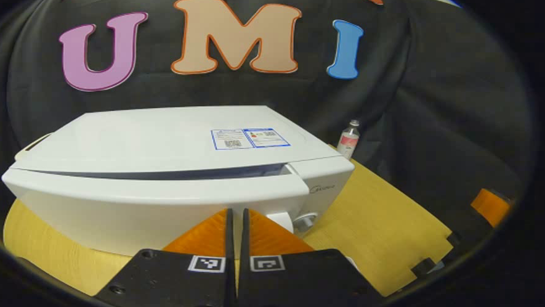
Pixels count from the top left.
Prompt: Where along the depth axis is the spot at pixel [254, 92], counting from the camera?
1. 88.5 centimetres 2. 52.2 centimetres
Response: 2

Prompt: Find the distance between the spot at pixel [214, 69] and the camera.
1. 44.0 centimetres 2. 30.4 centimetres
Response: 1

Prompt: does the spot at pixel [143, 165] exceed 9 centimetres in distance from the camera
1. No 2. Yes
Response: 2

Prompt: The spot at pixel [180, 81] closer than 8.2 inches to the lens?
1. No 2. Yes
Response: 1

